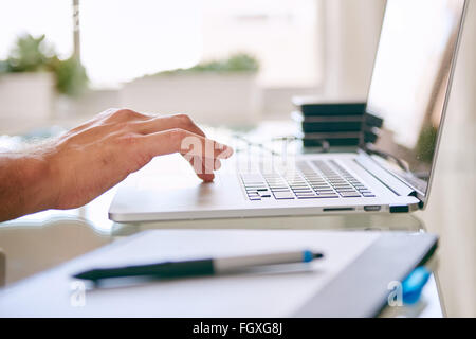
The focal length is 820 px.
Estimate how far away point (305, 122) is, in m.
0.94
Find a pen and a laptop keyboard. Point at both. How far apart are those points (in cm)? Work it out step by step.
Pen: pixel (200, 265), depth ≈ 50.9 cm
Laptop keyboard: pixel (305, 183), depth ≈ 67.2 cm
Gap in the image plane ≈ 9.1 cm
Depth gap = 67.2 − 50.9 = 16.3 cm
Straight-line distance = √(gap in the image plane² + depth gap²) = √(9.1² + 16.3²) = 18.7 cm
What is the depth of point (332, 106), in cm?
93.8
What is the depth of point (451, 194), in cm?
70.4
